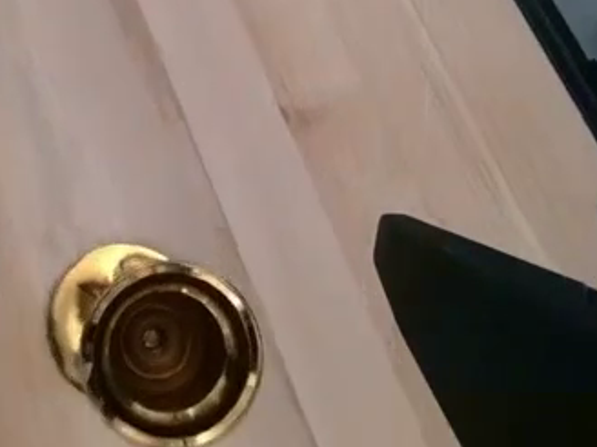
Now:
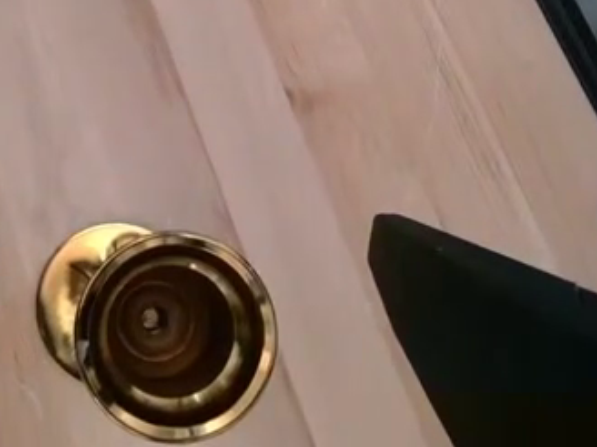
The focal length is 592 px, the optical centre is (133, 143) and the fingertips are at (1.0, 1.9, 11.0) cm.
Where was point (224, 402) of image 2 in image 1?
[214, 416]
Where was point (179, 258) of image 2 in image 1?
[173, 284]
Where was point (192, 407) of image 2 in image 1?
[185, 421]
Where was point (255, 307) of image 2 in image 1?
[242, 329]
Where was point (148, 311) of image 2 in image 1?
[149, 332]
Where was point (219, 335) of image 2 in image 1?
[212, 353]
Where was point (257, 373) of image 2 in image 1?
[245, 388]
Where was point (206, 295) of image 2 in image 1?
[200, 317]
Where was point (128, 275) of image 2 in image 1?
[128, 300]
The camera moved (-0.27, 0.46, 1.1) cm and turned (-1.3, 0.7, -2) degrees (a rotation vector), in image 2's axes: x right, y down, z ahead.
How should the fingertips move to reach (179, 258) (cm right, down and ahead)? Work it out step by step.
Match in image 1: (173, 284)
Lens distortion: small
Corrected for the turn = (173, 284) rotated by (1.3, -0.7, 2) degrees = (161, 271)
Parallax in x = 161 − 179 = -18 px
Pixels from centre = 161 − 133 = 28 px
Depth = (focal length × move right − pixels from centre × move ahead) / parallax = (592 × (-0.27) − 28 × 1.1) / (-18) = (-159.84 − 30.8) / (-18) = -190.64 / (-18) = 10.6 cm
Right of the camera = (x − centre x) × depth / focal length = (179 − 133) × 10.6 / 592 = 0.8 cm
Down from the camera = (y − centre y) × depth / focal length = (258 − 143) × 10.6 / 592 = 2.1 cm
Offset = (right, down, depth) − fingertips = (0.8, 2.1, 10.6) − (1.0, 1.9, 11.0) = (-0.2, 0.2, -0.4) cm
Between the fingers? yes
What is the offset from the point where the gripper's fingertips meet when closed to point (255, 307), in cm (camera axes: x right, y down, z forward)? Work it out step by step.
Match in image 1: (242, 329)
Lens distortion: small
Corrected for the turn = (242, 329) rotated by (1.3, -0.7, 2) degrees = (228, 317)
Parallax in x = 228 − 255 = -27 px
Pixels from centre = 228 − 133 = 95 px
Depth = (focal length × move right − pixels from centre × move ahead) / parallax = (592 × (-0.27) − 95 × 1.1) / (-27) = (-159.84 − 104.5) / (-27) = -264.34 / (-27) = 9.8 cm
Right of the camera = (x − centre x) × depth / focal length = (255 − 133) × 9.8 / 592 = 2.0 cm
Down from the camera = (y − centre y) × depth / focal length = (307 − 143) × 9.8 / 592 = 2.7 cm
Offset = (right, down, depth) − fingertips = (2.0, 2.7, 9.8) − (1.0, 1.9, 11.0) = (1.0, 0.8, -1.2) cm
Between the fingers? yes
